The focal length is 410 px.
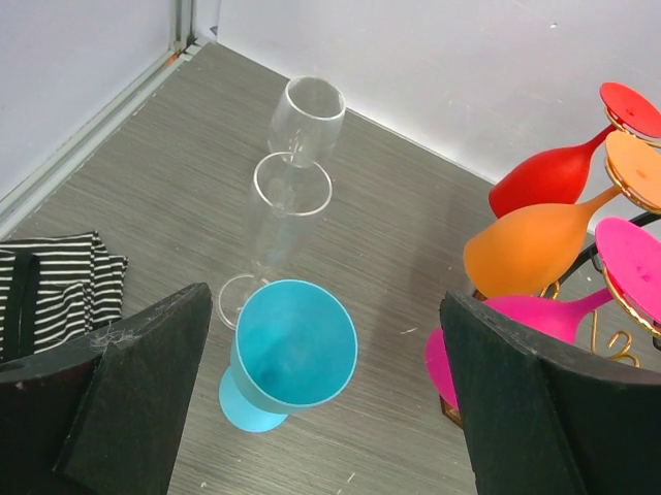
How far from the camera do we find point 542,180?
44.9cm

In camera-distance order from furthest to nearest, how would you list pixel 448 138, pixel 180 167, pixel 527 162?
pixel 448 138, pixel 180 167, pixel 527 162

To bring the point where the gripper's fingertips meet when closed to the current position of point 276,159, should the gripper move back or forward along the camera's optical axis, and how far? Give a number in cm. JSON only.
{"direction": "forward", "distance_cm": 12.7}

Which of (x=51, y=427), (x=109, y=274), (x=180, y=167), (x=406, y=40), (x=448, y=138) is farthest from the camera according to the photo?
(x=448, y=138)

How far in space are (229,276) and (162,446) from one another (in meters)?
0.35

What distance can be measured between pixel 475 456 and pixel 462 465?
0.37 meters

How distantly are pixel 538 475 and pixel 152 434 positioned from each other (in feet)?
0.29

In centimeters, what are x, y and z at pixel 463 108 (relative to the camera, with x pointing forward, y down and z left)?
(62.7, -21.9, -20.6)

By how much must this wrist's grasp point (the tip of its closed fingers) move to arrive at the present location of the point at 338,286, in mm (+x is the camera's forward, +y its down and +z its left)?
(338, 27, -11)

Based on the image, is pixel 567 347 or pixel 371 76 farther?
pixel 371 76

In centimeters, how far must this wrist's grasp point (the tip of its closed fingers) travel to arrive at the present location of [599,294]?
20.8

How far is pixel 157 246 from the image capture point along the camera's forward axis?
43.9cm

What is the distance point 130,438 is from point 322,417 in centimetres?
34.0

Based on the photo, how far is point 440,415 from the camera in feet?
1.46

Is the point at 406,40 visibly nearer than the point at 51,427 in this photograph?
No

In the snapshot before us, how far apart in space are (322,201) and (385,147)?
15.72 inches

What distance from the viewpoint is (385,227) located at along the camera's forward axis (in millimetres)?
558

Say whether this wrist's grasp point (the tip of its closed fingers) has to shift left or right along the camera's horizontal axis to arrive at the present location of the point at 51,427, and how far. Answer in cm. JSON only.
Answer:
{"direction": "left", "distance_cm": 4.3}

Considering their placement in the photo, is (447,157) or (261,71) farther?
(447,157)

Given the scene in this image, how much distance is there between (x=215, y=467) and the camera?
1.159 feet

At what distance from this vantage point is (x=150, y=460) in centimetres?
10.1

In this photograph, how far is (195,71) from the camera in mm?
594

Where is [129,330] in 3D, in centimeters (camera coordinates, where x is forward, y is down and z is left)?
(9.7, 2.0, 4.9)

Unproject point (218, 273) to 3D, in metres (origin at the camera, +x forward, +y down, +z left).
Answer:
(0.446, 0.027, 0.124)

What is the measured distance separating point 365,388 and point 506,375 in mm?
358

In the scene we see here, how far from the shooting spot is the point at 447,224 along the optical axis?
60.0 centimetres

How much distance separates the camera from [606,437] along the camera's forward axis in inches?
2.41
